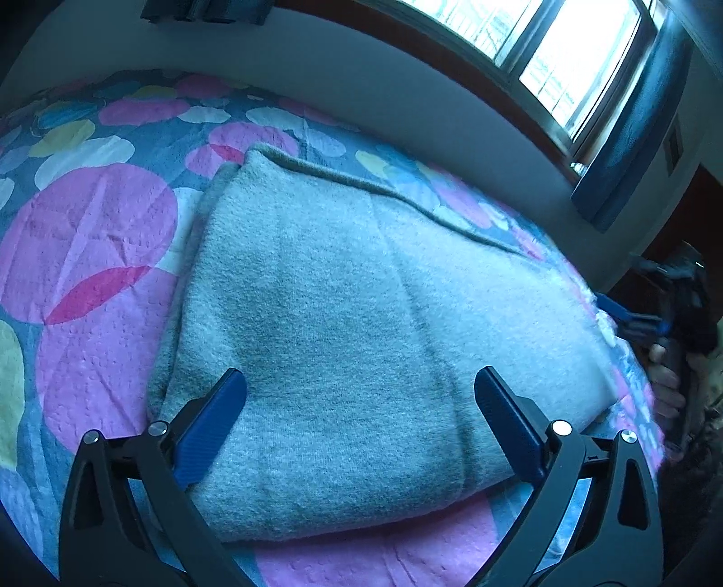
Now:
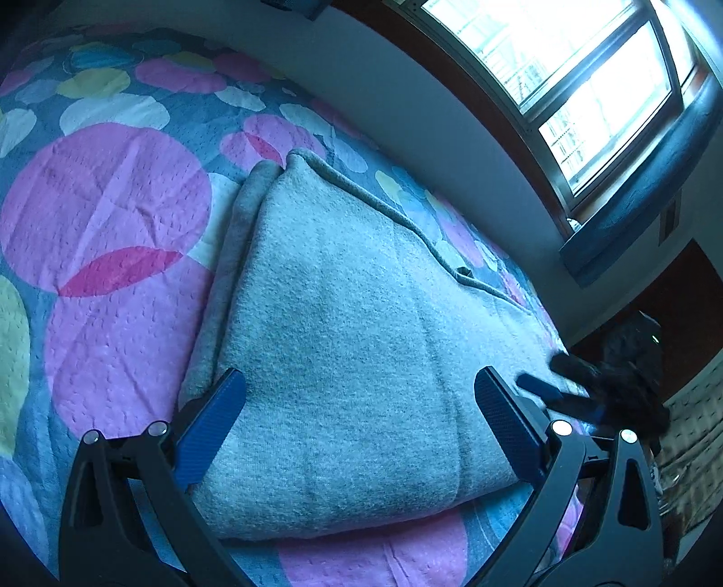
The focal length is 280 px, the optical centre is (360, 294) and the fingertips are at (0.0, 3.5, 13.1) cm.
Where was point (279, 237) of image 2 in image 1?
[230, 229]
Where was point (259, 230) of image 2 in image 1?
[207, 225]
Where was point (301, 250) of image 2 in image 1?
[255, 239]
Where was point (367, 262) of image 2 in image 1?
[336, 237]
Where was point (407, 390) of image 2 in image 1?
[384, 368]
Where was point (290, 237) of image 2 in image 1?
[242, 228]
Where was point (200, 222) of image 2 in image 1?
[167, 234]
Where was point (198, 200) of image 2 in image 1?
[164, 216]
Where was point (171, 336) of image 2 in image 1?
[142, 343]
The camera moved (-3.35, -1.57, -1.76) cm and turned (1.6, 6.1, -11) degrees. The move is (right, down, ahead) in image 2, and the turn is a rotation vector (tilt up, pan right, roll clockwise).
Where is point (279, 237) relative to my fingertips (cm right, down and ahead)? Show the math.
Match in image 1: (230, 229)
Lens distortion: too large to triangulate
Estimated depth ≈ 15.5 cm
Right of the camera ≈ -4.7 cm
Down from the camera ≈ -3.3 cm
Offset = (right, down, depth) − fingertips = (-4.7, -3.3, 15.5) − (0.0, 3.5, 13.1) = (-4.7, -6.8, 2.4) cm
Would closing now pinch that exact spot? no
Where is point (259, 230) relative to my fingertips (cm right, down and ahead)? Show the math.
Match in image 1: (207, 225)
Lens distortion: too large to triangulate
Estimated depth ≈ 14.8 cm
Right of the camera ≈ -5.7 cm
Down from the camera ≈ -3.6 cm
Offset = (right, down, depth) − fingertips = (-5.7, -3.6, 14.8) − (0.0, 3.5, 13.1) = (-5.7, -7.1, 1.7) cm
Would closing now pinch that exact spot? no
